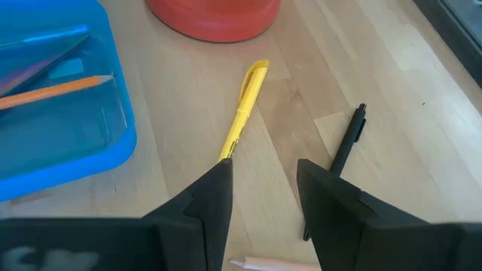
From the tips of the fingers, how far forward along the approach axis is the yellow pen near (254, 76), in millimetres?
132 mm.
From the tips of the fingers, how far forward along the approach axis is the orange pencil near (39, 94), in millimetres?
73 mm.
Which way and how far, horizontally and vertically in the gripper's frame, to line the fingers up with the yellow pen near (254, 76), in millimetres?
3 mm to the right / 28 mm up.
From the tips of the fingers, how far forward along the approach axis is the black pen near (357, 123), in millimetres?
122 mm.
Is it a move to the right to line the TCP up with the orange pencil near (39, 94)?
No.
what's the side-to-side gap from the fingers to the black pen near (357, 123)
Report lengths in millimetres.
99 mm to the right.
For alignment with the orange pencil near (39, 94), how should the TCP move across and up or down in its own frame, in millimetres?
152 mm to the left / 23 mm up.
